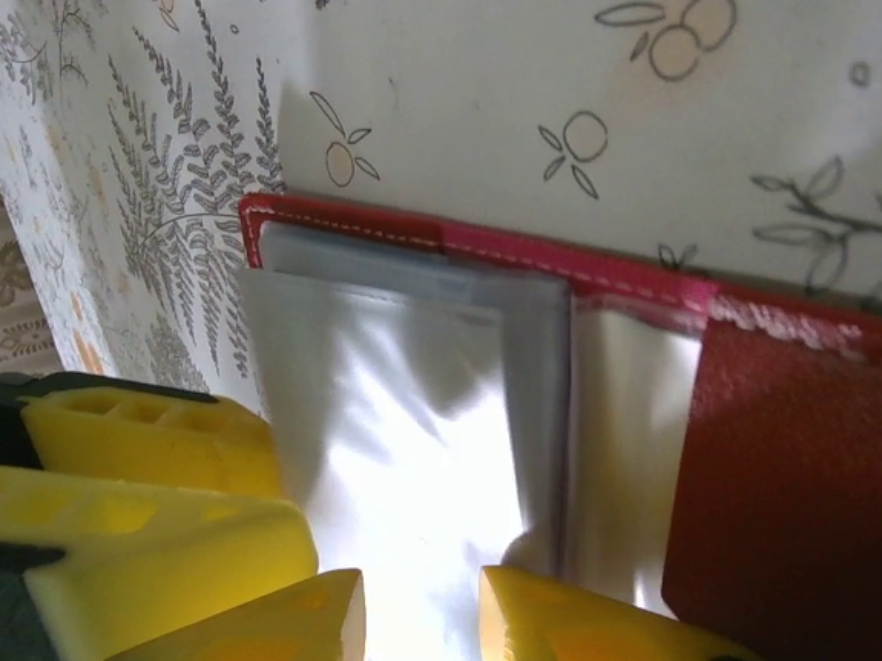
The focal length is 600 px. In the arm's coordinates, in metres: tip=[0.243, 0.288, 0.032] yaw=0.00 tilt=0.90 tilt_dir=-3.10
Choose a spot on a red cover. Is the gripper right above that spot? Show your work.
Red cover: pixel (784, 555)
Spot straight below the gripper: (471, 564)
Error right in the image ≈ 0.040 m
Error up in the image ≈ 0.028 m
Image right, in the arm's axes = (cos(yaw), sin(yaw)) = (cos(0.00), sin(0.00)) = (1.000, 0.000)
Image up, in the arm's axes = (-sin(yaw), cos(yaw)) = (0.000, 1.000)
Move = error right × image right + error up × image up = 0.040 × (1.000, 0.000) + 0.028 × (0.000, 1.000) = (0.040, 0.028) m
Target = tip + move = (0.243, 0.288) + (0.040, 0.028) = (0.283, 0.316) m
Distance to move = √(0.040² + 0.028²) = 0.049 m
Lined up (within 0.02 m)? 0.049 ≥ 0.02, so no
